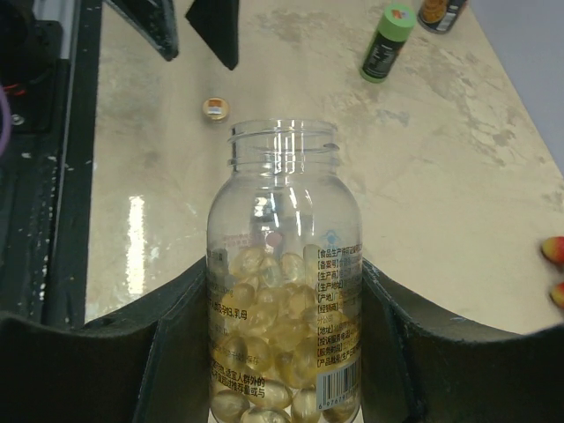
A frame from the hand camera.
Distance, pixel 116,89 to pixel 456,244, in cm?
Answer:
52.3 centimetres
Distance, pixel 2,250 to pixel 189,154, in cm?
Answer:
23.4 centimetres
Distance, pixel 378,400 to pixel 303,357, in cm?
Answer:
2.3 centimetres
Checking: how far is pixel 2,250 from my camera right now, in cm?
Answer:
37.3 centimetres
Quick one: depth of pixel 378,400, in cm?
Answer:
9.3 centimetres
Could you check which is nearer to the camera, pixel 303,357 or pixel 116,89?
Answer:
Pixel 303,357
the depth at pixel 189,154, in cm?
Answer:
46.4 centimetres
What's the distance from my viewpoint to pixel 268,293, in cm?
Answer:
9.7 centimetres
